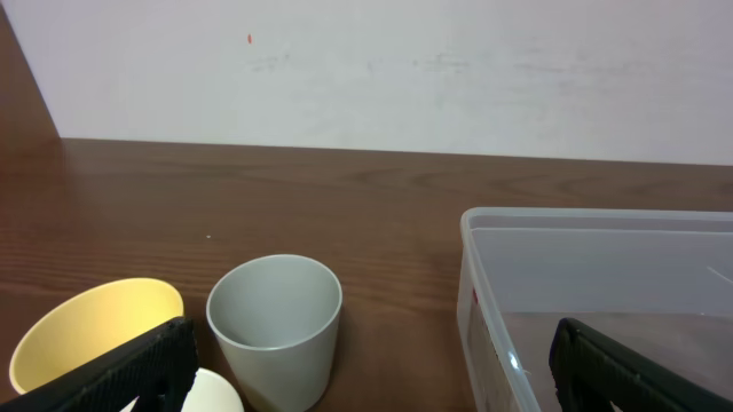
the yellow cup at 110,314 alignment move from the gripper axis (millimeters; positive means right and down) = (-161, 88)
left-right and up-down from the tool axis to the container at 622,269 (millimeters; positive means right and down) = (216, 116)
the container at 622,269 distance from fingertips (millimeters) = 311
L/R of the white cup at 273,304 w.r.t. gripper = left
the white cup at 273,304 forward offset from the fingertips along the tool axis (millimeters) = 136
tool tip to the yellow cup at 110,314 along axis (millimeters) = 104
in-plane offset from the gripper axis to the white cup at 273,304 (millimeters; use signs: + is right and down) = (-70, 108)
